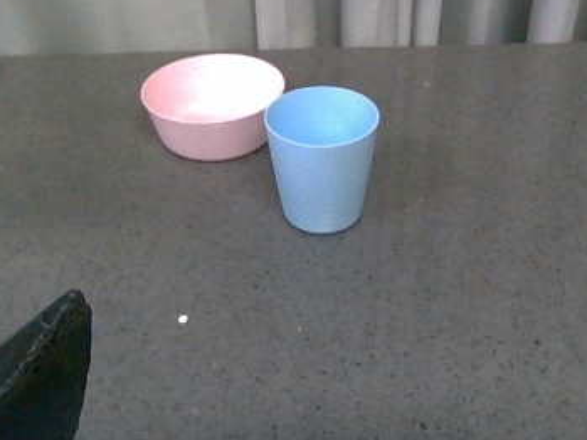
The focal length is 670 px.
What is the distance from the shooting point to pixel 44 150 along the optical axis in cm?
56.6

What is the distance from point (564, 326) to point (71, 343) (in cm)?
36.4

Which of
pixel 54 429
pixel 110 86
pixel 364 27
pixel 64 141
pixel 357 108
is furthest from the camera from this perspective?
pixel 364 27

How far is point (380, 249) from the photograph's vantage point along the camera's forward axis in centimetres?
45.8

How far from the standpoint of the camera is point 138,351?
397 millimetres

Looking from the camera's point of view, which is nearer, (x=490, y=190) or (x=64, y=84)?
(x=490, y=190)

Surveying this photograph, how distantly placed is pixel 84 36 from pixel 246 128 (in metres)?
0.318

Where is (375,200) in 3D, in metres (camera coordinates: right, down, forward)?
(0.061, -0.015, 0.499)

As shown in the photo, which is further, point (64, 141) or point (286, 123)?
point (64, 141)

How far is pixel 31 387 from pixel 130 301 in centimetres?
35.3

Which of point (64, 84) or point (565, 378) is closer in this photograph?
point (565, 378)

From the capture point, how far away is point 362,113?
0.459m

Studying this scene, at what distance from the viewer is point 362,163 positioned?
1.441ft

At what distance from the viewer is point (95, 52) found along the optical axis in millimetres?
741

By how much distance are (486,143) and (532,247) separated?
13.2cm

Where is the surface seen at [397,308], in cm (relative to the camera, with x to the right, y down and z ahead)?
(6.4, 5.3, 41.6)

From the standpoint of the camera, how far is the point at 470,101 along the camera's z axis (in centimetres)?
61.0

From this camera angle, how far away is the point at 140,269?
1.478 ft

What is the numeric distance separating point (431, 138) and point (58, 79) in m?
0.374

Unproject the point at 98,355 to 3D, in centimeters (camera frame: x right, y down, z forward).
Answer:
(-11.2, 7.7, 39.6)

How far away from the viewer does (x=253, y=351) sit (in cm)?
39.4

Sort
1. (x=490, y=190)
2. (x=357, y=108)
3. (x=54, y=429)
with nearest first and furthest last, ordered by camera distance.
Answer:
1. (x=54, y=429)
2. (x=357, y=108)
3. (x=490, y=190)
